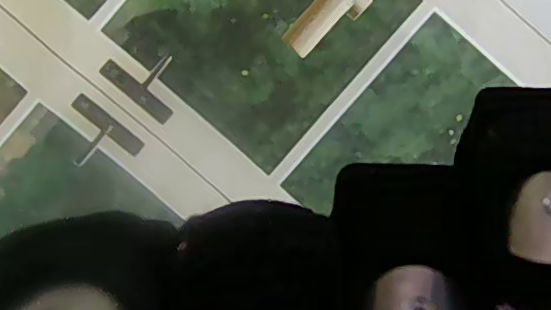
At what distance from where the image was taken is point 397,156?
1.623 feet

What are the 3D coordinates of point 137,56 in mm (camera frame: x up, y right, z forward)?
(90, -120, 526)

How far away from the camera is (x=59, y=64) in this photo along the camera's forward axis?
1.772ft

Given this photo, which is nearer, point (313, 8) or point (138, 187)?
point (313, 8)

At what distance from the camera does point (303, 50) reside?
272 mm

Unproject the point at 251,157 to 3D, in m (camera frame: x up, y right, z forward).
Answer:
(-0.002, -0.019, 0.523)

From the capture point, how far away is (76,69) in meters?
0.538

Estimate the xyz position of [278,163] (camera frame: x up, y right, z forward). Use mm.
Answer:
(-7, 5, 518)

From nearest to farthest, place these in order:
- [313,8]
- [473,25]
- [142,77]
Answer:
[313,8] → [473,25] → [142,77]

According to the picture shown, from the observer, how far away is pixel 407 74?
0.482 m

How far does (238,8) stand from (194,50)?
0.055m

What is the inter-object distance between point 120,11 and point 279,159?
0.194 m

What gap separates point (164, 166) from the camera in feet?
1.771

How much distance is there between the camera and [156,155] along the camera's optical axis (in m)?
0.539

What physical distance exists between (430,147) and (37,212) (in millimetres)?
368

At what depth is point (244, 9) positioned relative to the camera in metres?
0.499

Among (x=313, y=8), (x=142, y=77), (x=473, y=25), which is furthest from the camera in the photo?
(x=142, y=77)

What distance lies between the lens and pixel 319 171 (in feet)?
1.679

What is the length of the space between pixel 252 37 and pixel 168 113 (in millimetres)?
104

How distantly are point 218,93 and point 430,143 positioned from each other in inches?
7.83

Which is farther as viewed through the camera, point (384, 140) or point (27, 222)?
point (27, 222)

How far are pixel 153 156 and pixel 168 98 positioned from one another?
0.183 feet

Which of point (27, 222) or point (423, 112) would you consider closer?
point (423, 112)
